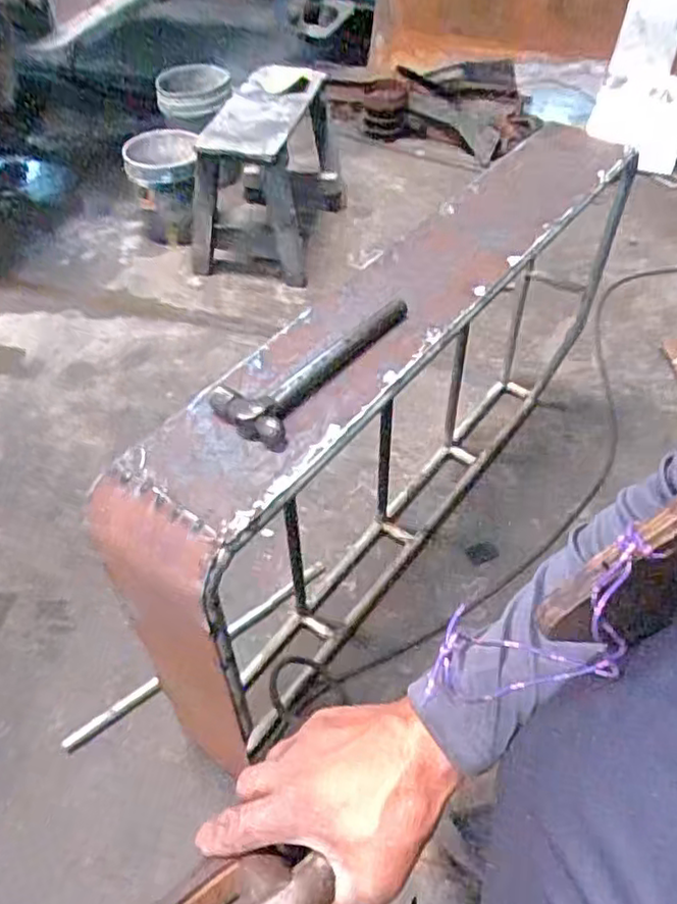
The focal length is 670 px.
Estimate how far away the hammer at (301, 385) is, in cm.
90.7
